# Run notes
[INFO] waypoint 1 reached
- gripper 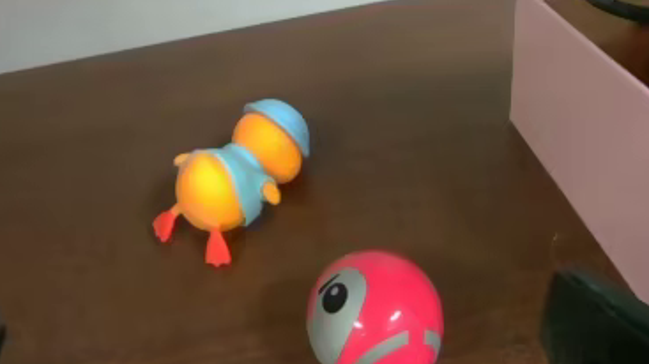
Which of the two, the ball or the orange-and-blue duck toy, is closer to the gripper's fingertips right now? The ball
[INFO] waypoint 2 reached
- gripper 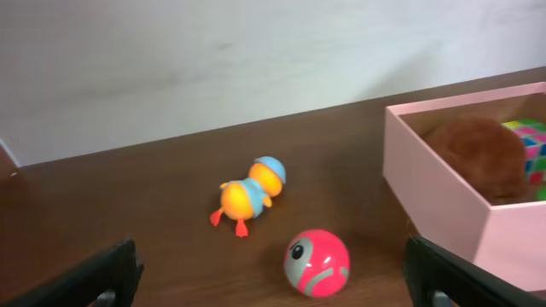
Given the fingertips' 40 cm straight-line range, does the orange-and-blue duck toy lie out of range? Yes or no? No
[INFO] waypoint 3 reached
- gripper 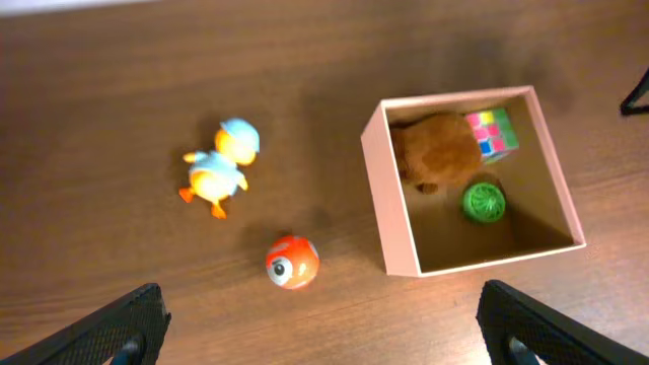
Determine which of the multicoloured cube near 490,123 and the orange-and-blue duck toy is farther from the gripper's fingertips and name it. The multicoloured cube
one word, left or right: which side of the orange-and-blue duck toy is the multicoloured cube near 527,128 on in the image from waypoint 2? Right
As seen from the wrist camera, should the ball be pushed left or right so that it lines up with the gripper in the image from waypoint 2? Left
